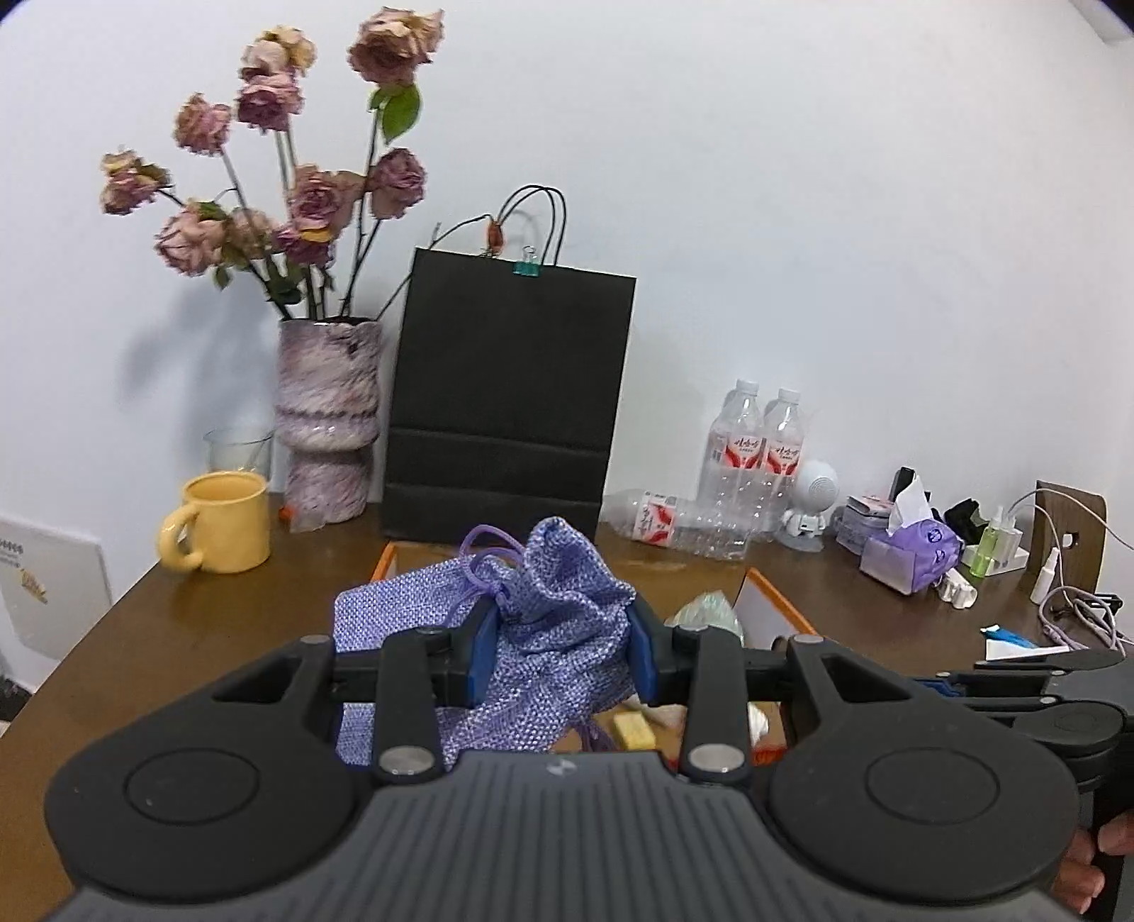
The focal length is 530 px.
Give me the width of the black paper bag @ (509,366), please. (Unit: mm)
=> I'd put it at 250 millimeters.
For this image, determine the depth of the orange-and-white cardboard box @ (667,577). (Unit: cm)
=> Somewhere near 46.5 centimeters.
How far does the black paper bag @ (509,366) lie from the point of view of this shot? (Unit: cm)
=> Its depth is about 57.3 centimeters.
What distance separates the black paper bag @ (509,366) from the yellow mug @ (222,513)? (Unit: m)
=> ~0.341 meters
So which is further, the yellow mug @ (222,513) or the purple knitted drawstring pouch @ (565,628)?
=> That's the yellow mug.
